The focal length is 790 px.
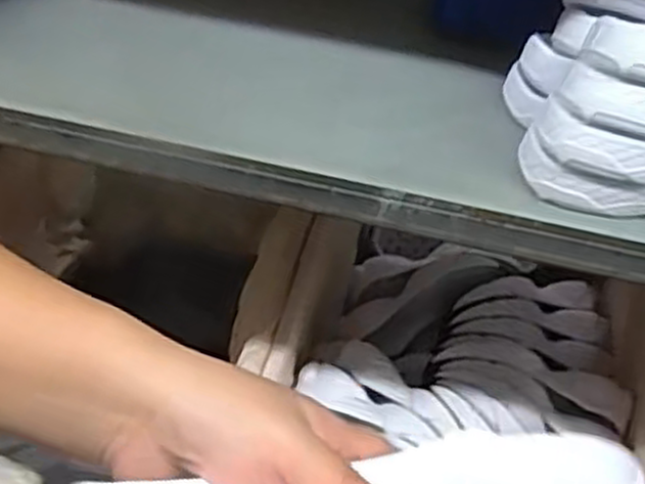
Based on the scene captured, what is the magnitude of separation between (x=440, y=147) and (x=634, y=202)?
6.12 inches

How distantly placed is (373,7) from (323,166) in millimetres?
276

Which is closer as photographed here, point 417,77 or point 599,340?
point 417,77

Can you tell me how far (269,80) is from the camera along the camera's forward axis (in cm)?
67.0

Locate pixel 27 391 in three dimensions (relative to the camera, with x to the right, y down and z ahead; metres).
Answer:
(-0.113, 0.056, 0.328)

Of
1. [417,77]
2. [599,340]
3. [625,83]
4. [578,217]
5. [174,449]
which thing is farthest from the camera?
[599,340]

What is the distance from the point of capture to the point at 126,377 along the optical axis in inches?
12.72

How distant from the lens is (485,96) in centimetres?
66.7

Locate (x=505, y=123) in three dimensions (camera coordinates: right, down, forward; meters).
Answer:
(0.153, -0.100, 0.640)

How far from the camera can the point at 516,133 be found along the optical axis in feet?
2.076

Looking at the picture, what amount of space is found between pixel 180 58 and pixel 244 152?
0.158 metres

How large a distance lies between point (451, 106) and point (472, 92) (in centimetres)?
2.9

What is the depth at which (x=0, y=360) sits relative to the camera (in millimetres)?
327

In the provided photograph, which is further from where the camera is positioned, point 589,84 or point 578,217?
point 578,217

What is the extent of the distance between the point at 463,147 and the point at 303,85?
0.150 m

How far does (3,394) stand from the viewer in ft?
1.079

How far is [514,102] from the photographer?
2.058ft

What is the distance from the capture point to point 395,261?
1181 millimetres

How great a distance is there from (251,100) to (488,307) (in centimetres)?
58.2

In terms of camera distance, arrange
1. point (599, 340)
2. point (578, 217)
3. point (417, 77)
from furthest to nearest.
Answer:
point (599, 340) > point (417, 77) > point (578, 217)

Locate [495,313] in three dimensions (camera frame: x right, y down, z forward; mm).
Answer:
(244, 96, 1106)

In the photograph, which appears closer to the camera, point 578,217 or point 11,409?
point 11,409

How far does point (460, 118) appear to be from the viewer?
64.8 cm
